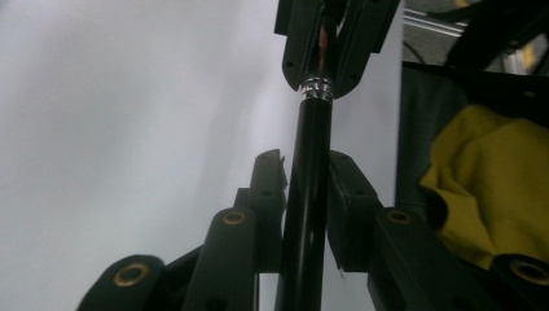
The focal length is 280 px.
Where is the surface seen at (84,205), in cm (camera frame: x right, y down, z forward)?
(-9.4, 2.4, 13.9)

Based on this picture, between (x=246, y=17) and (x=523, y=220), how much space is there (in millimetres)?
247

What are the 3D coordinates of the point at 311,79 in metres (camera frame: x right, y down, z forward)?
(0.013, -0.027, 0.099)

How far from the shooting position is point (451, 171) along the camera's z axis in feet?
0.85

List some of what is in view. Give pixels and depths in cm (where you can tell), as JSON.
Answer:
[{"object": "silver ring", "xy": [317, 88]}, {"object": "yellow cloth", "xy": [492, 175], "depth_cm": 22.9}]

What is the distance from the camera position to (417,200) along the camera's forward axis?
0.767ft

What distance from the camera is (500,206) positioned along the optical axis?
214 mm

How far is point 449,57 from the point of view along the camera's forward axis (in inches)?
16.11

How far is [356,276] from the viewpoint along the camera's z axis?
0.470 feet

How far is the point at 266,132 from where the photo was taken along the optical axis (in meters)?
0.17

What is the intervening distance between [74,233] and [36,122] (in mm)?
66

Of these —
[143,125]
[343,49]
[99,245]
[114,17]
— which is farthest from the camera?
[114,17]

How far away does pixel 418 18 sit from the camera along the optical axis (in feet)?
3.25

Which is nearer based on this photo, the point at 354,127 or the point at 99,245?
the point at 99,245

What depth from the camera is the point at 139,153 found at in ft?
0.50

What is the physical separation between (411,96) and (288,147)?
188mm

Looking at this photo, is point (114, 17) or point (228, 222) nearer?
point (228, 222)

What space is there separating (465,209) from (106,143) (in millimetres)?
237
